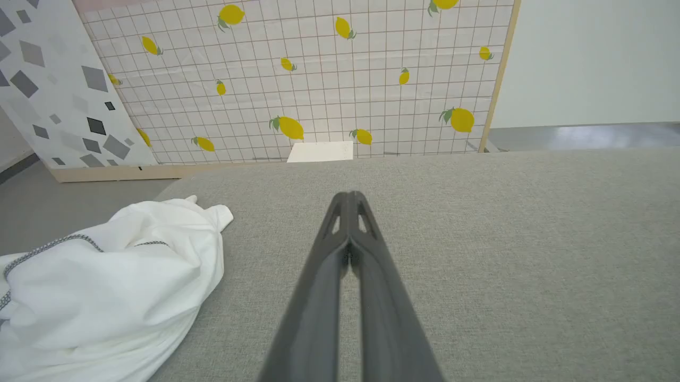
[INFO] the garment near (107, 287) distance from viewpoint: 179 mm
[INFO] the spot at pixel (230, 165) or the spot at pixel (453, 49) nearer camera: the spot at pixel (453, 49)
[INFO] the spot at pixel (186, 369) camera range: 201 mm
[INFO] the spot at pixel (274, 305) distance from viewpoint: 236 mm
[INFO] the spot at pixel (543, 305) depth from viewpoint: 212 mm
